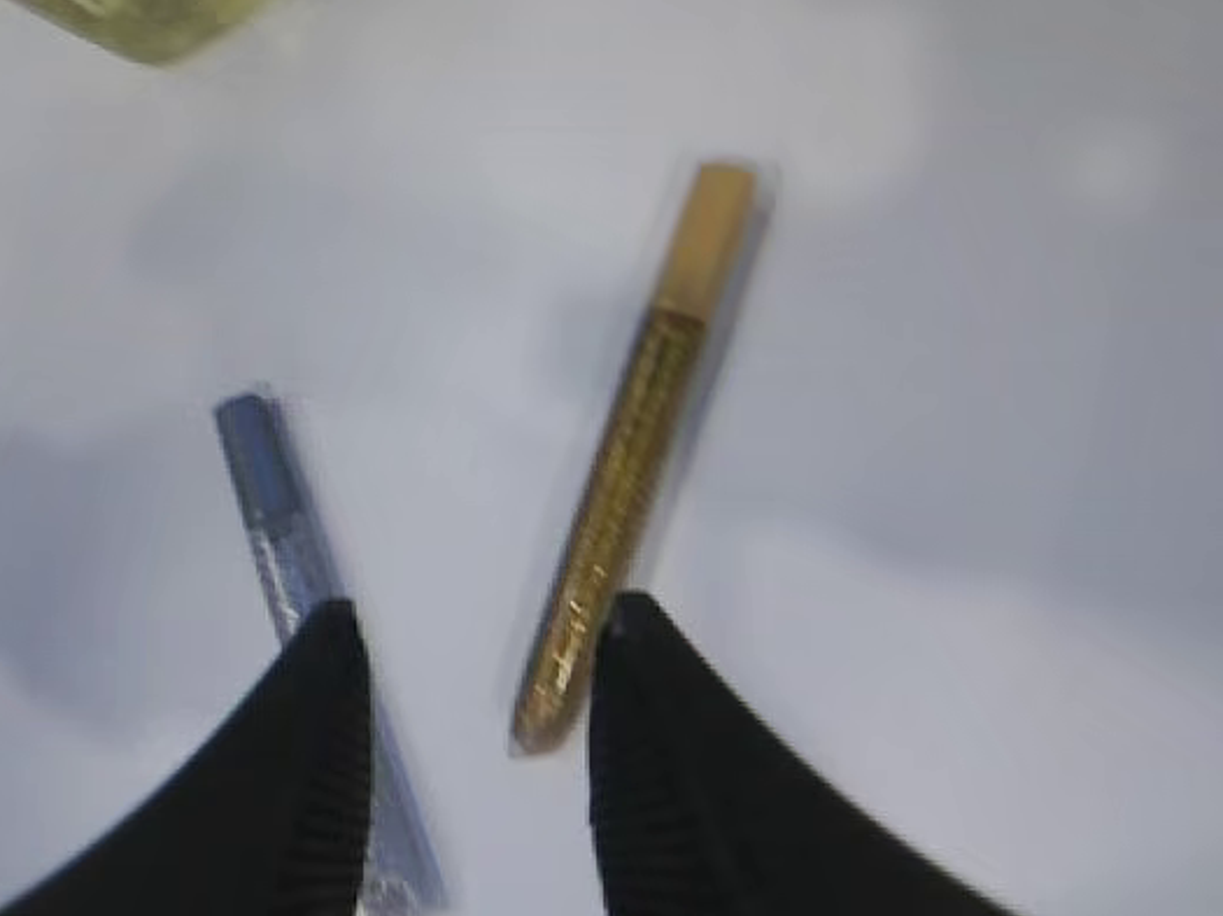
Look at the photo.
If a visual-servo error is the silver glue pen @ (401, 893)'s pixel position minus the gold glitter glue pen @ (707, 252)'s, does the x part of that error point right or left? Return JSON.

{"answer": "left"}

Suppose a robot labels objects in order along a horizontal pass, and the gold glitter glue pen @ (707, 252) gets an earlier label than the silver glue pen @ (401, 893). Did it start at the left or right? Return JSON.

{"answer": "right"}

